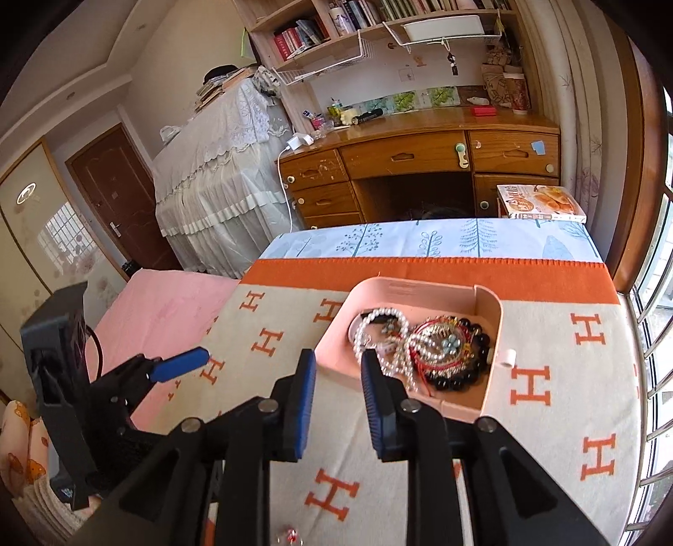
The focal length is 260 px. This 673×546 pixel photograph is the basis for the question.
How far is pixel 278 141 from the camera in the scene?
1158 mm

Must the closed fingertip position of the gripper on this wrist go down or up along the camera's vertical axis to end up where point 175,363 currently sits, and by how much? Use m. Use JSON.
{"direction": "down", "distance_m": 0.027}

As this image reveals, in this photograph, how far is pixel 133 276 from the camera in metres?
1.474

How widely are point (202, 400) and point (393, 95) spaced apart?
1.484m

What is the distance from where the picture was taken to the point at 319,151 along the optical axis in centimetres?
94.6

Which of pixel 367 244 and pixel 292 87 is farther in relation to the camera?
pixel 292 87

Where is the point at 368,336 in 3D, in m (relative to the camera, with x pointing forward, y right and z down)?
(0.301, 0.036, 0.056)

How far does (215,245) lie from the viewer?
1597mm

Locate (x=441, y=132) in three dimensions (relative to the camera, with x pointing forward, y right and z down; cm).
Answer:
(68.9, 34.6, -52.1)

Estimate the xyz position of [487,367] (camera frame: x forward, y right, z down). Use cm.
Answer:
(21.5, 14.8, 7.7)

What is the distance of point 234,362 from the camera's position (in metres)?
0.361

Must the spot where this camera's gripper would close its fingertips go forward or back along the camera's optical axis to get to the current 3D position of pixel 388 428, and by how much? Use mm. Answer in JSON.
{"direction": "back", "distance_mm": 59}

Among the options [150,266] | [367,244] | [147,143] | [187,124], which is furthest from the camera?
[150,266]

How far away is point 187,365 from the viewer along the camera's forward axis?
0.191 metres

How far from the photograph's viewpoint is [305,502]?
188 mm

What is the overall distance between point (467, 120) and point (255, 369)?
943 millimetres

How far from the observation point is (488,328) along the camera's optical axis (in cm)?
23.9

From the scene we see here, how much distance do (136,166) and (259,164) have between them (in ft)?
8.326

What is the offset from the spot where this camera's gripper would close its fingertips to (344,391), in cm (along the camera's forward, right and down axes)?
(14.1, 0.6, 7.7)

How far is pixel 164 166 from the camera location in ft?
5.197

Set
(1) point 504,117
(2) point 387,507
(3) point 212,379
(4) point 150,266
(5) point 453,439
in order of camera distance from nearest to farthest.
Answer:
(5) point 453,439, (2) point 387,507, (3) point 212,379, (1) point 504,117, (4) point 150,266

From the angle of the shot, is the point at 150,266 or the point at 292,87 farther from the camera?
the point at 150,266

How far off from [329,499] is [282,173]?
1207mm

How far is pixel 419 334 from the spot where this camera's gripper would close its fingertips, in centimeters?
15.3

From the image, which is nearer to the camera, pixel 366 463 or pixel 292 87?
pixel 366 463

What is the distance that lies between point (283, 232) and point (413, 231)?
0.992 meters

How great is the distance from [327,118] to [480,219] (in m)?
1.217
